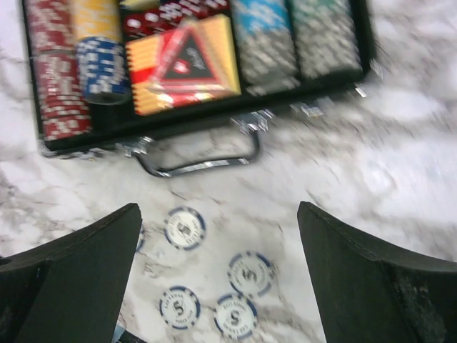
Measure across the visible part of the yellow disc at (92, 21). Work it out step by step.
Physical size ≈ 3.8 cm
Edges: (72, 21), (119, 21)
Size in the image = 119 - 72 = 47 px
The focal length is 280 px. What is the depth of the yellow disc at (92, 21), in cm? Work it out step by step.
Depth = focal length * physical size / size in the image = 280 * 3.8 / 47 = 22.6 cm
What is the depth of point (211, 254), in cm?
25.9
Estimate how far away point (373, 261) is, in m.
0.073
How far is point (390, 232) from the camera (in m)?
0.226
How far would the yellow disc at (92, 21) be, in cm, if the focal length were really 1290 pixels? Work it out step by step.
Depth = focal length * physical size / size in the image = 1290 * 3.8 / 47 = 104.3 cm
